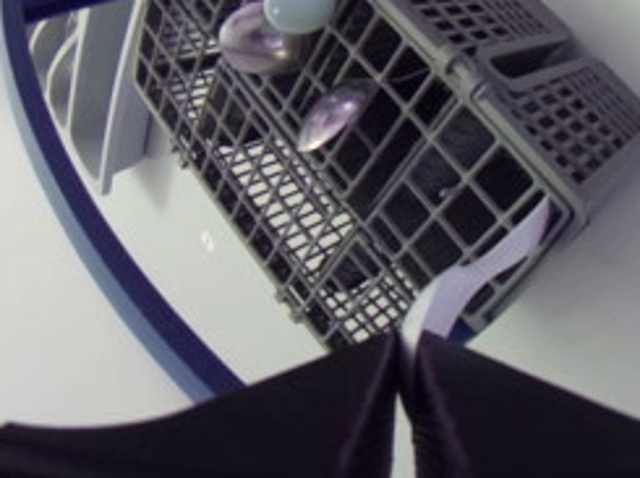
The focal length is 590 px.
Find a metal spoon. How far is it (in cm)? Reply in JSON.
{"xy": [338, 111], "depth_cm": 19.0}
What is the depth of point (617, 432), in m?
0.051
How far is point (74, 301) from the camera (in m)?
0.692
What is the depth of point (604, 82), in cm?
25.1
